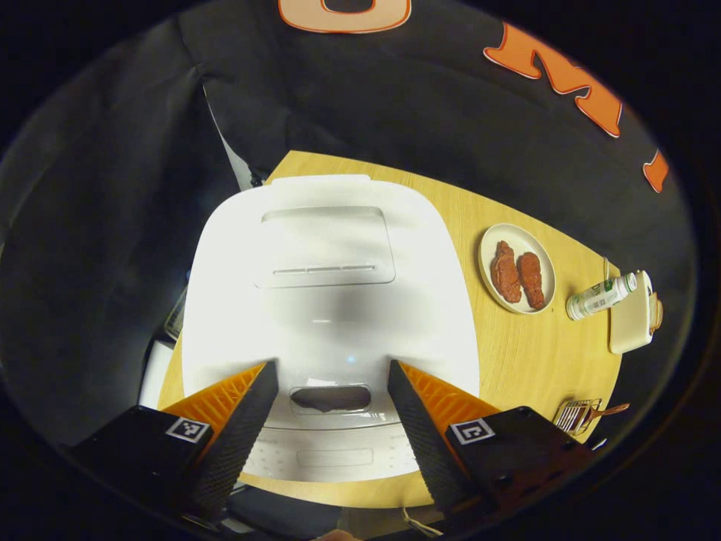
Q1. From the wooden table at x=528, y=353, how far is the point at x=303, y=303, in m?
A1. 0.420 m

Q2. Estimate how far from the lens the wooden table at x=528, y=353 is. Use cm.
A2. 33.8 cm

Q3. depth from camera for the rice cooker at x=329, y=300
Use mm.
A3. 171 mm

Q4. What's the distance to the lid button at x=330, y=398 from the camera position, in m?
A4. 0.143 m

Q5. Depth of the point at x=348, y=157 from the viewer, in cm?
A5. 61.4 cm

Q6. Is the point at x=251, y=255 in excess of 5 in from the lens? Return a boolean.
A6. True

